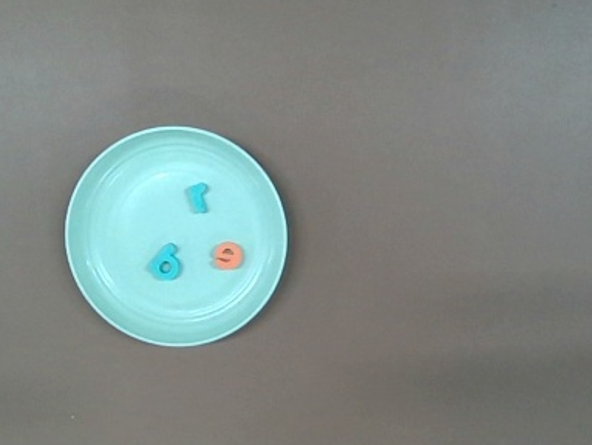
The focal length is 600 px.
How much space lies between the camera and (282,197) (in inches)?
21.87

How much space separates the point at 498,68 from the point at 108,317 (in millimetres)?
417

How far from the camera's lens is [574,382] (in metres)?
0.585

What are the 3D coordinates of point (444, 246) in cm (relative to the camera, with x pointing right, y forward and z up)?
(13.8, 56.6, -2.3)

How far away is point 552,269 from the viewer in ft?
1.879

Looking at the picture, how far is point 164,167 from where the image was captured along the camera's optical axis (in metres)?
0.541

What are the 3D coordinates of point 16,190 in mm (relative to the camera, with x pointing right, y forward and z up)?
(-260, 544, 30)

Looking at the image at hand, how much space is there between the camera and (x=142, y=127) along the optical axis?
544mm

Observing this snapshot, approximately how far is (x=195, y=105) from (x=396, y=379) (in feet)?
1.051

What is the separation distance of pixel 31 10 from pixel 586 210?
53.5 cm

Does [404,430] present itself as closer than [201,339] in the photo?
No

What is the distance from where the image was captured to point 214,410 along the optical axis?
22.53 inches

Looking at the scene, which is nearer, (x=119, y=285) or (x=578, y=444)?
(x=119, y=285)

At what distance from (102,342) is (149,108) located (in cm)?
22.5

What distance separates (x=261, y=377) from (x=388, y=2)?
36.2 cm

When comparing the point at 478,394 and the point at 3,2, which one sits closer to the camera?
the point at 3,2

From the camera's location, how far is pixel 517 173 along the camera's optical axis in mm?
562

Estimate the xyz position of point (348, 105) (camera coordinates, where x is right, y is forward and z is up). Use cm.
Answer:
(4.6, 55.0, 10.4)

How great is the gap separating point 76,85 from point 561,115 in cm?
43.8

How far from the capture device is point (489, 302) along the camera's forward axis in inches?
22.57

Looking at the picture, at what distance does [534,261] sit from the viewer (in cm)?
57.1
